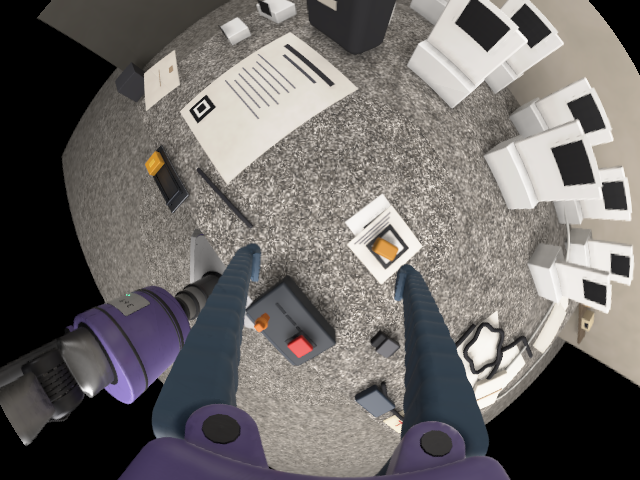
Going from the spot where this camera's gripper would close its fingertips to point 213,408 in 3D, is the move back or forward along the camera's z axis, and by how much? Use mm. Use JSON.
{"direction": "back", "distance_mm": 261}

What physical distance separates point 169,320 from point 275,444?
210.9cm

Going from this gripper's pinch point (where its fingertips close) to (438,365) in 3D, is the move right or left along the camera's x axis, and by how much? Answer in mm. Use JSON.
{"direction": "right", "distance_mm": 39}

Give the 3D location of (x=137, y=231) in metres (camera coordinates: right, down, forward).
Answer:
(-1.497, -0.070, 1.338)

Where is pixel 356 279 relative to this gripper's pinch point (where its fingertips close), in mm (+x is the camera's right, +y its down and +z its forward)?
(88, 66, 285)

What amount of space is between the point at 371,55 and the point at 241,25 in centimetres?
48.0

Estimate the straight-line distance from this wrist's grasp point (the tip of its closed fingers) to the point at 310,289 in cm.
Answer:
30.9

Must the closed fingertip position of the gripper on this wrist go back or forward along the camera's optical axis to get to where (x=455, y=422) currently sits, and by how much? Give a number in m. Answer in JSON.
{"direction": "back", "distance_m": 0.260}

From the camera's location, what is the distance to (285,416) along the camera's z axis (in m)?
1.454

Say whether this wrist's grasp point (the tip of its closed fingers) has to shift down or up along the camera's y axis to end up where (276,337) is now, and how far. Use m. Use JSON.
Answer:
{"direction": "down", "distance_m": 0.214}

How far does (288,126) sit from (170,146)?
0.416m

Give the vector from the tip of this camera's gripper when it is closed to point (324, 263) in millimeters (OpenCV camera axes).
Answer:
(0, 21, 284)

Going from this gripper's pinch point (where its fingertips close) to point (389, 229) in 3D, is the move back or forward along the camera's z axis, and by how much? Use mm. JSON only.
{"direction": "forward", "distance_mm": 257}

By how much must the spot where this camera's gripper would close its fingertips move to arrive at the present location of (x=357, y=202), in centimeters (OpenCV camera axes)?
(8.7, -14.3, 26.6)

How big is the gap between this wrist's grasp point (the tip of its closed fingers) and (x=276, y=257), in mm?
315

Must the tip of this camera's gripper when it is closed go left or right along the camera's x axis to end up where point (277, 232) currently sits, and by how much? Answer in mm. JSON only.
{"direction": "left", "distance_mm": 127}

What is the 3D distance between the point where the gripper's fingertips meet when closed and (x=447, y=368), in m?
0.234

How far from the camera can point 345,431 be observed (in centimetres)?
145.9

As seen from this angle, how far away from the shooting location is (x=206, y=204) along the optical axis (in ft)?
1.896

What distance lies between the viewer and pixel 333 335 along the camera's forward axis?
545 mm
